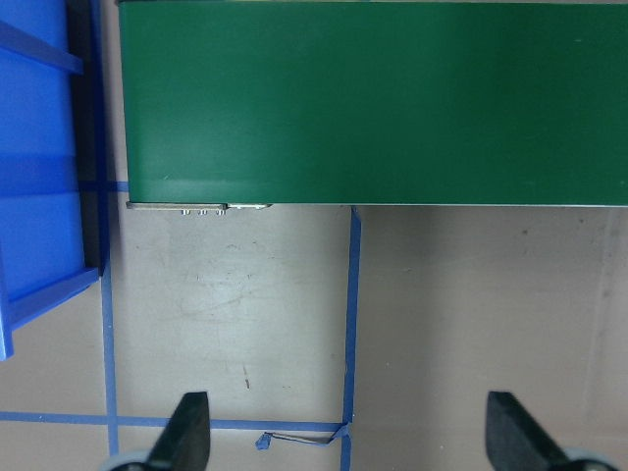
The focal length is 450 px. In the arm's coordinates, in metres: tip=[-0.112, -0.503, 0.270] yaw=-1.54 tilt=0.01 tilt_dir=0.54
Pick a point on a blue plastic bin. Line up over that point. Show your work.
Blue plastic bin: at (44, 272)
Going straight down, the gripper lands at: (332, 266)
Offset right in the image ≈ -0.235 m
Offset up in the image ≈ 0.011 m
Image right, in the arm's axes = (cos(yaw), sin(yaw)) = (cos(-1.54), sin(-1.54)) = (0.031, -1.000)
Image up, in the arm's axes = (-sin(yaw), cos(yaw)) = (1.000, 0.031)
Move = offset right × image right + offset up × image up = -0.235 × (0.031, -1.000) + 0.011 × (1.000, 0.031) = (0.004, 0.235) m
Goal = tip + move = (-0.112, -0.503) + (0.004, 0.235) = (-0.108, -0.268) m
Length of the move = √(0.004² + 0.235²) = 0.235 m
Already lined up (within 0.02 m)? 0.235 ≥ 0.02, so no
